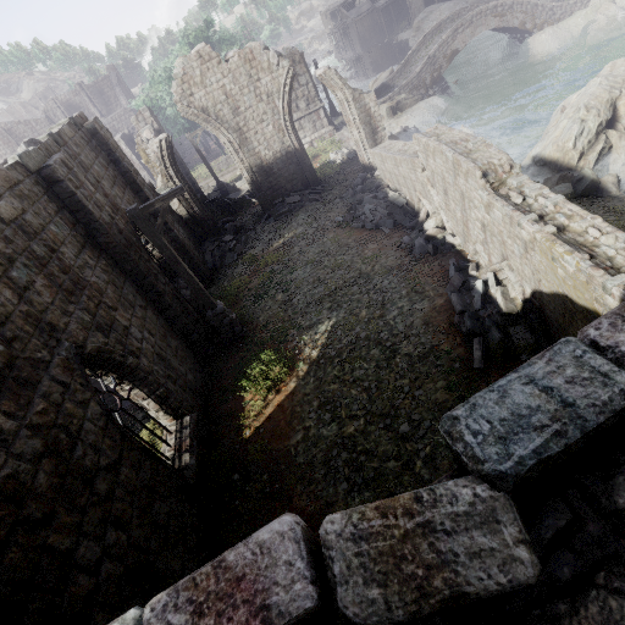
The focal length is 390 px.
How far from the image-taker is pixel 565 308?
19.7ft

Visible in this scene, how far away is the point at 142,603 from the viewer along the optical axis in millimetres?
5498

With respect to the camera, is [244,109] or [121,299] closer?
[121,299]

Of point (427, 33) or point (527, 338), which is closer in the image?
point (527, 338)

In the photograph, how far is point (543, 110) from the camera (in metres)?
23.3

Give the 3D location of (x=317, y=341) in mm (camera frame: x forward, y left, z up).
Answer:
(10642, -196, -782)

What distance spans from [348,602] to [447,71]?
47611 mm

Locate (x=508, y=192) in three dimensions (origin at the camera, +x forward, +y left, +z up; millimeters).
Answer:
(7254, -3800, 2319)

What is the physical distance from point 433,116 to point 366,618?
106ft

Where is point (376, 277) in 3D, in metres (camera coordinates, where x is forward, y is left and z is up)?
(11.67, -1.98, 1.05)

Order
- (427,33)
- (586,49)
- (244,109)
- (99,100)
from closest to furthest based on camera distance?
(244,109)
(586,49)
(427,33)
(99,100)

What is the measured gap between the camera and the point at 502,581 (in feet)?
3.25

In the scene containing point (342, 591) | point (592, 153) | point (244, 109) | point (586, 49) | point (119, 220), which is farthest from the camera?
point (586, 49)

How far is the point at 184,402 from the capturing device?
373 inches

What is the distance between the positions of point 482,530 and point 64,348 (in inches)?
291

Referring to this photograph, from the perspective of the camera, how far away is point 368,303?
1087cm

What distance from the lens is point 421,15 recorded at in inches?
2234

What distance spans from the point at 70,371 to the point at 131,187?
10.3m

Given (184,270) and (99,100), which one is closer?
(184,270)

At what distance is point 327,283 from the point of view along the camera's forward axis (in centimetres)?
1275

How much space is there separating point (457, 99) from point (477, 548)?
3606 centimetres

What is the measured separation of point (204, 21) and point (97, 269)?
54.3m

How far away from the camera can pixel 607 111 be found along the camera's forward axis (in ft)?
45.0
